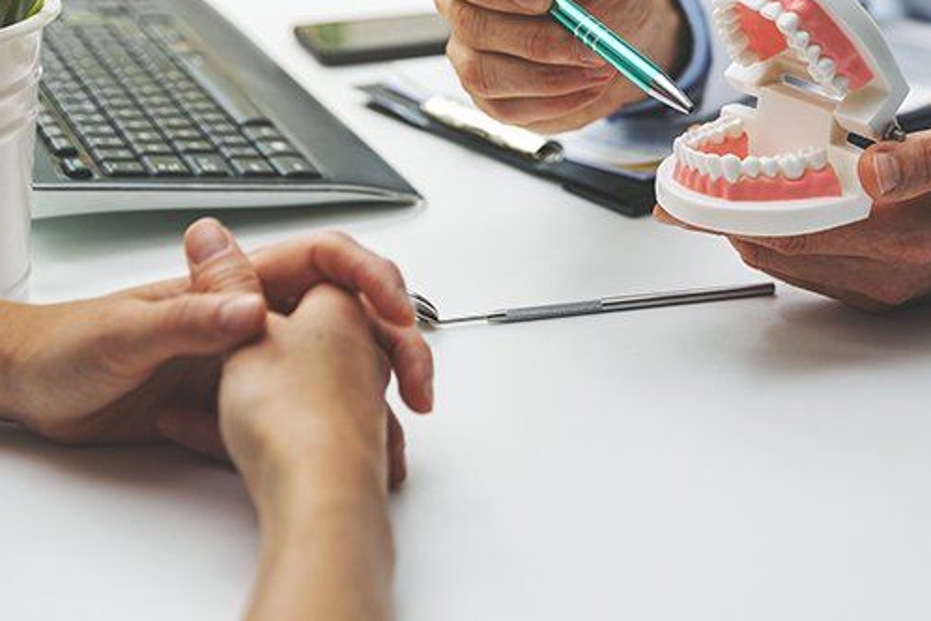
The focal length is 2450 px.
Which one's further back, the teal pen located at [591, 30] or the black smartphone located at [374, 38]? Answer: black smartphone
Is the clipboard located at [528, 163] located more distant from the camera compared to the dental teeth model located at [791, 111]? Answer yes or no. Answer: yes
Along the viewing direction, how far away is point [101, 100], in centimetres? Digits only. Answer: 125.1
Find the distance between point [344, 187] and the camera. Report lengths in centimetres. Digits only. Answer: 118.3
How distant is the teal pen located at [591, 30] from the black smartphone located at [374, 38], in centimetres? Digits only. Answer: 35.6
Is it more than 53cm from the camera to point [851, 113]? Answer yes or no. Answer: yes
